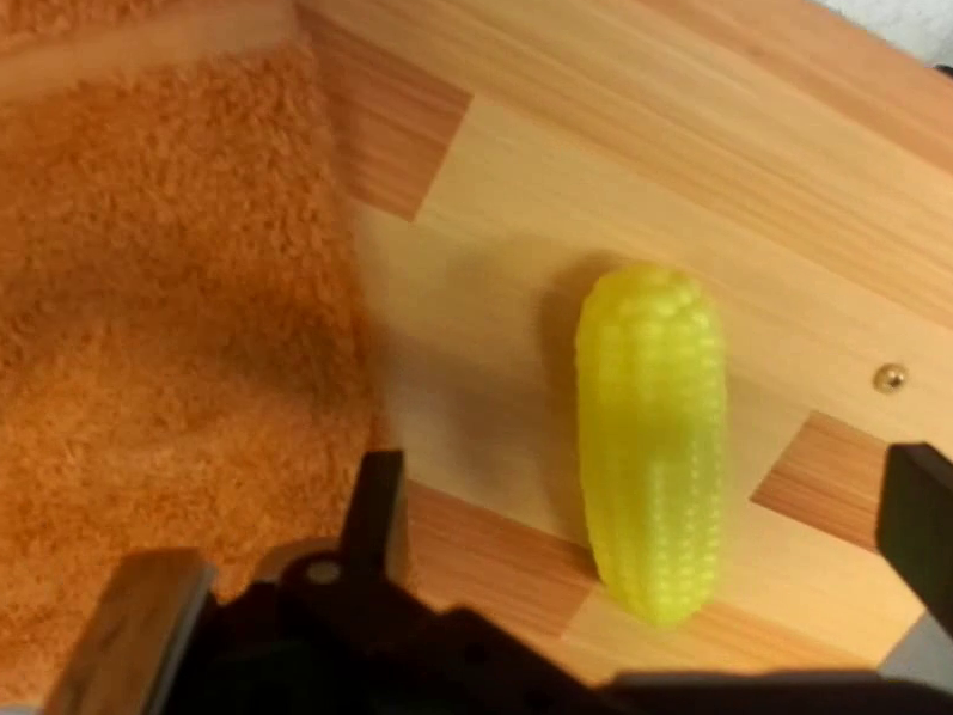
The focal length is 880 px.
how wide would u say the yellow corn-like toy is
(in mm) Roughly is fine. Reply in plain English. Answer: In reality, the yellow corn-like toy is 35 millimetres wide.
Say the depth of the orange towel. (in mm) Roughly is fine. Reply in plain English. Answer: Along the camera's viewing axis, the orange towel is 181 millimetres out.
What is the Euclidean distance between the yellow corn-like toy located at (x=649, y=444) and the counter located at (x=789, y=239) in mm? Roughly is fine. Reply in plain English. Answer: The segment joining the yellow corn-like toy and the counter has a length of 60 millimetres.
